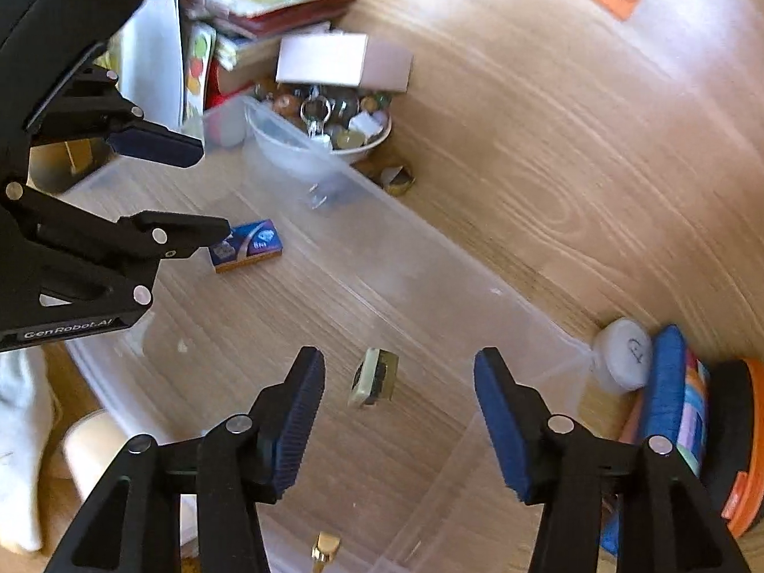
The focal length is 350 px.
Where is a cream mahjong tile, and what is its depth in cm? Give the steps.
Location: (373, 376)
Opposite edges: (355, 374), (394, 382)
Apparent size = √((394 - 355)² + (382 - 374)²) = 40 px
Real size ≈ 1.9 cm
Distance from the camera = focal length × real size / apparent size = 350 × 1.9 / 40 = 16.6 cm
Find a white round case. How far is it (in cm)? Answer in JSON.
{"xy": [622, 355], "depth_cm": 24.3}
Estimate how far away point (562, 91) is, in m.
0.197
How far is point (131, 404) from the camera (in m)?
0.143
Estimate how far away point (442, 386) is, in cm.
21.2
